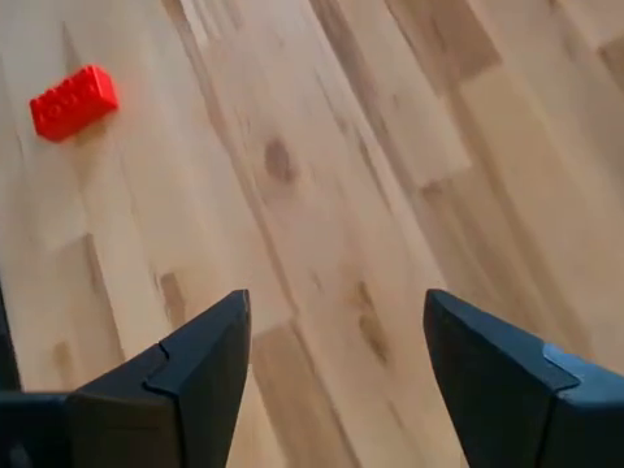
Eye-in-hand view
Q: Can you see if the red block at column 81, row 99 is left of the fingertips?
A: yes
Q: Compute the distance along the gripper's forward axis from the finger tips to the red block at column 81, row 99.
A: 0.232 meters along the approach axis.
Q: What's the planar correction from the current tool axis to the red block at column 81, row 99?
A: It's 0.177 meters left and 0.040 meters up in the gripper's frame.
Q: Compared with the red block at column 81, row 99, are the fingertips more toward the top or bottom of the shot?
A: The fingertips are closer to the bottom edge than the red block at column 81, row 99.
